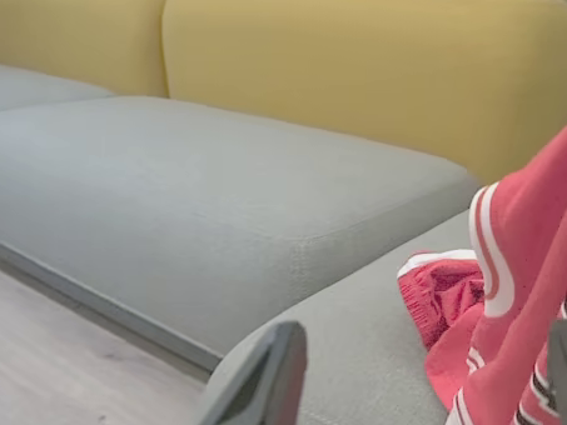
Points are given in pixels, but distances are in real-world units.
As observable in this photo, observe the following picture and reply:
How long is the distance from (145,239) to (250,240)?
0.239m

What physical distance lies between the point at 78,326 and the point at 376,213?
0.725 metres

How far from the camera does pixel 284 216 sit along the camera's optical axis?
3.153ft

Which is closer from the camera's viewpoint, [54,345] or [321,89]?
[54,345]

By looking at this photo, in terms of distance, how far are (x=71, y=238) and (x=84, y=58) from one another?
111.5 cm

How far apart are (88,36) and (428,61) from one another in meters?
1.288

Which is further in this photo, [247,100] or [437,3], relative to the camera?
[247,100]

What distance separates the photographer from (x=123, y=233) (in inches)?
45.75

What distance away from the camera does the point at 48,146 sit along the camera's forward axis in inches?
54.50

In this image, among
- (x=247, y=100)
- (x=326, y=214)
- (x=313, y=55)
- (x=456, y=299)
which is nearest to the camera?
(x=456, y=299)

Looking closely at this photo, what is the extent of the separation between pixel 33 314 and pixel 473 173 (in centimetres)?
97.6

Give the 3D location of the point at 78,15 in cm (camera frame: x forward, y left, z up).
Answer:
(220.8, 62.7, 61.9)

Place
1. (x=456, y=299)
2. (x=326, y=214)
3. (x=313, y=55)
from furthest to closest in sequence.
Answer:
(x=313, y=55)
(x=326, y=214)
(x=456, y=299)

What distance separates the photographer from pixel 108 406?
1108 mm

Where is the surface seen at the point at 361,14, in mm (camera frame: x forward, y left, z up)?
(1419, -174, 446)

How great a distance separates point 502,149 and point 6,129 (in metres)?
1.074

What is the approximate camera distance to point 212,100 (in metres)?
1.883

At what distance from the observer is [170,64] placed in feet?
6.515

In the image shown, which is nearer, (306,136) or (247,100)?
(306,136)

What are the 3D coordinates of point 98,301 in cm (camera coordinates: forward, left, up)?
(131.3, 35.2, -17.8)

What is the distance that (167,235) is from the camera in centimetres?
107.2

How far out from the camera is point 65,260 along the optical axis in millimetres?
1349

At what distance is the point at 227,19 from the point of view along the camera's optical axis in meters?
1.750
